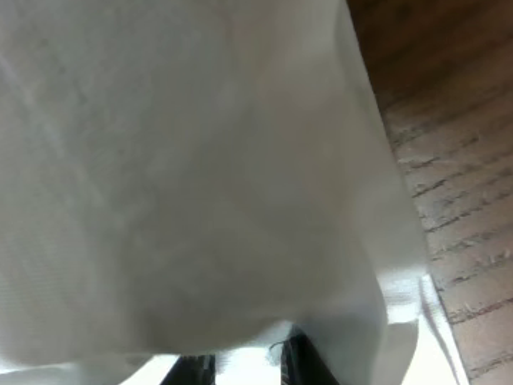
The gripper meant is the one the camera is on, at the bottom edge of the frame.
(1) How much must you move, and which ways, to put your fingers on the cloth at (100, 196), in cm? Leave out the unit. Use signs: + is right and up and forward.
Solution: (-2.5, +3.9, +0.1)
